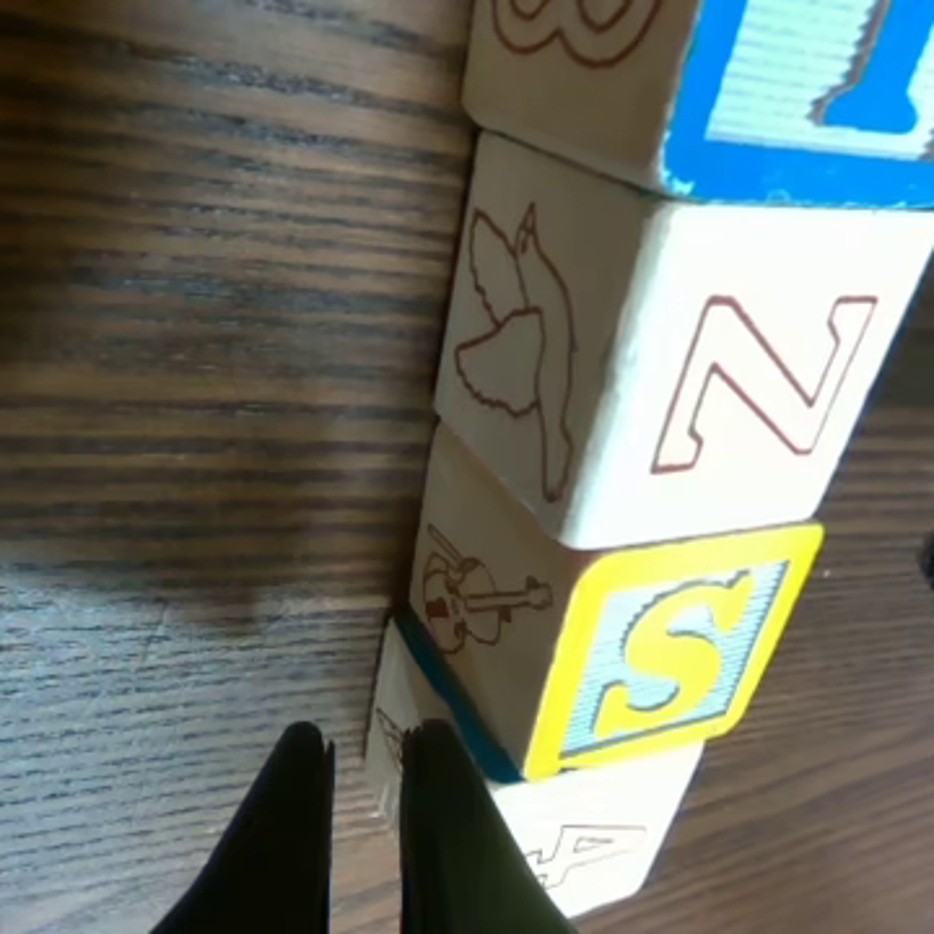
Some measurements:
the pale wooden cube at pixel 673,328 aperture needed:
40 mm
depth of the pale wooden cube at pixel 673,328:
64 mm
